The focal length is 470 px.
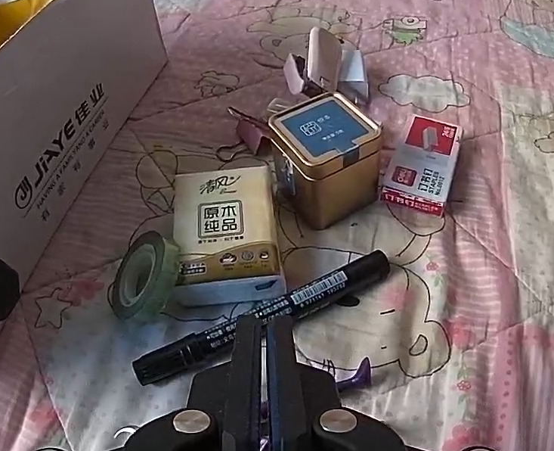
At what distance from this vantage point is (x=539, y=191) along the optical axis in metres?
0.26

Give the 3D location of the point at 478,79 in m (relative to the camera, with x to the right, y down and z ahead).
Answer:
(0.163, -0.116, 0.336)

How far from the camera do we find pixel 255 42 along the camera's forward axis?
389mm

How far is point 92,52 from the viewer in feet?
0.90

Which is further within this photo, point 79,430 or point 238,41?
point 238,41

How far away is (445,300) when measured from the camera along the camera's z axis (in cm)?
22.2

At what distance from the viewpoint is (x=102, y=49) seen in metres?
0.28

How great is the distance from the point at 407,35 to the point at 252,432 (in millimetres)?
390

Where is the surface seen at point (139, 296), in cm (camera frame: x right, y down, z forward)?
(-6.6, 3.5, 21.6)

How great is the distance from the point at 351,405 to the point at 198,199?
13.1cm

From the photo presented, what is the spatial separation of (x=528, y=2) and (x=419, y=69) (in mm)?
222

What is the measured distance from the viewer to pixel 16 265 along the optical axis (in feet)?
0.78

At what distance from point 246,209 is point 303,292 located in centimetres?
5.2

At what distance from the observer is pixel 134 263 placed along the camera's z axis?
0.772ft

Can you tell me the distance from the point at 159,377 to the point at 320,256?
104 mm

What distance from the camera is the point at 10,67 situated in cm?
20.2

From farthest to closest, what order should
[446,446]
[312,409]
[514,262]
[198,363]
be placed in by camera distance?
1. [514,262]
2. [198,363]
3. [446,446]
4. [312,409]

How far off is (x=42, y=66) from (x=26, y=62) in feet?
0.05

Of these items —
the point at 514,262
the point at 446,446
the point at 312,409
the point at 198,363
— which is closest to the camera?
the point at 312,409

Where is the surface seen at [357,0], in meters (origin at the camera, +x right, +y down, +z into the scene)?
(0.084, -0.229, 0.431)

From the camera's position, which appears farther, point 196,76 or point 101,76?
point 196,76

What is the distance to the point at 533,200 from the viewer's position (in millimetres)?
257

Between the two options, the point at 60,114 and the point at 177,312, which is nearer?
the point at 177,312
